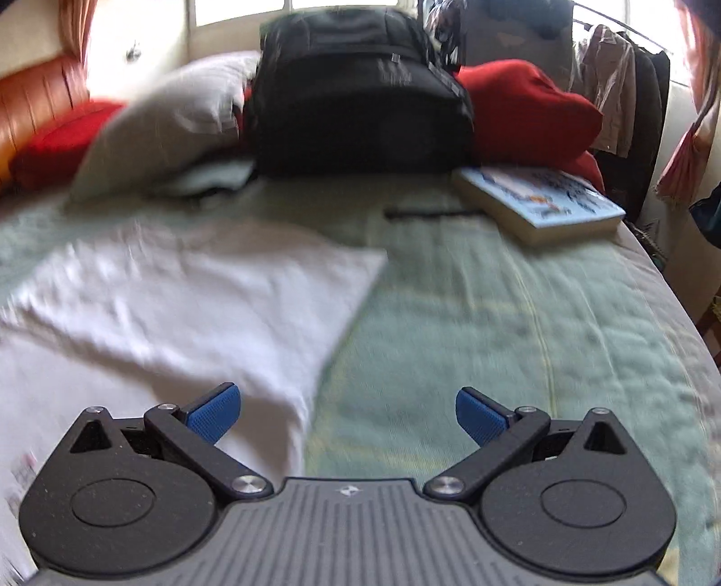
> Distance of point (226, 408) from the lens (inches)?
4.5 inches.
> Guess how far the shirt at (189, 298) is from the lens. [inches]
10.6 inches.
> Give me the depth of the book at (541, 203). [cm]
39.5 centimeters.
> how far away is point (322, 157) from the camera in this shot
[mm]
437 millimeters.
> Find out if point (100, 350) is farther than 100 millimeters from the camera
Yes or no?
Yes.
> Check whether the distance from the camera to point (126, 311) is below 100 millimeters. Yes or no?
No.
